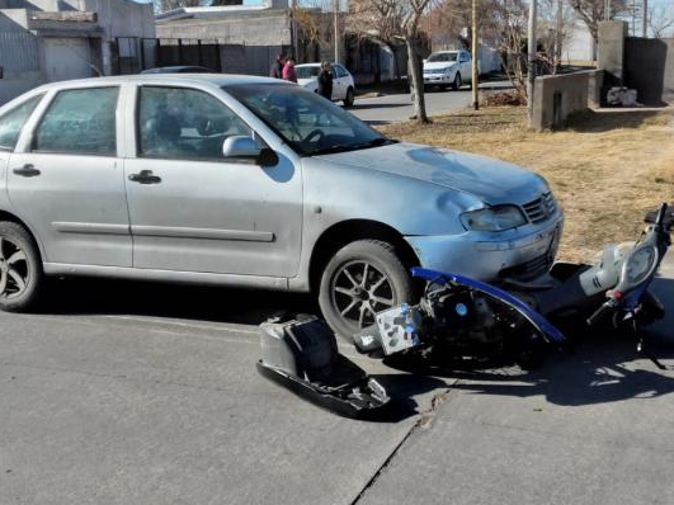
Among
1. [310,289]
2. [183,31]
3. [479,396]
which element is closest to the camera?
[479,396]

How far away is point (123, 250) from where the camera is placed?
6.17m

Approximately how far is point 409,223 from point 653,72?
19.9 m

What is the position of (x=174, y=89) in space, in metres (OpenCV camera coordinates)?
(-1.08, -1.09, 6.16)

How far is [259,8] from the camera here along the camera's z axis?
5280 centimetres

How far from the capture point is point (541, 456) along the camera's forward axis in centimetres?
414

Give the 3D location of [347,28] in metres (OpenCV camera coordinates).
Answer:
(0.26, -5.64, 23.35)

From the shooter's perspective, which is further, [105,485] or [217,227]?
[217,227]

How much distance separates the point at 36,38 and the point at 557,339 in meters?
29.2

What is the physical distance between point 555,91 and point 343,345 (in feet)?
45.5

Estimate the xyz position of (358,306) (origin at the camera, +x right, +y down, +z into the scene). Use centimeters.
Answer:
(13, 32, 556)

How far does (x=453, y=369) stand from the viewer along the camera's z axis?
17.4 ft

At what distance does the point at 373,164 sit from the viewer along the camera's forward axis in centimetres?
564

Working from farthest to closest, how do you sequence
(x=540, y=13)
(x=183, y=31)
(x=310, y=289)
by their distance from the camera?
(x=183, y=31), (x=540, y=13), (x=310, y=289)

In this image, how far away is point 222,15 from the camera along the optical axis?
168 feet

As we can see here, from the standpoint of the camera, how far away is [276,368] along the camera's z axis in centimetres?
502

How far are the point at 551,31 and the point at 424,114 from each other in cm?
1035

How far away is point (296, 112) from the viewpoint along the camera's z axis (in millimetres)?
6273

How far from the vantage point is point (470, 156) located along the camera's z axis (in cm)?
632

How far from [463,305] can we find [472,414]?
1.96 ft

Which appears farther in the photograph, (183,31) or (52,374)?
(183,31)

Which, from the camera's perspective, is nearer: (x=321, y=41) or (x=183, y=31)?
(x=321, y=41)

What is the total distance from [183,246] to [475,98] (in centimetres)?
2166
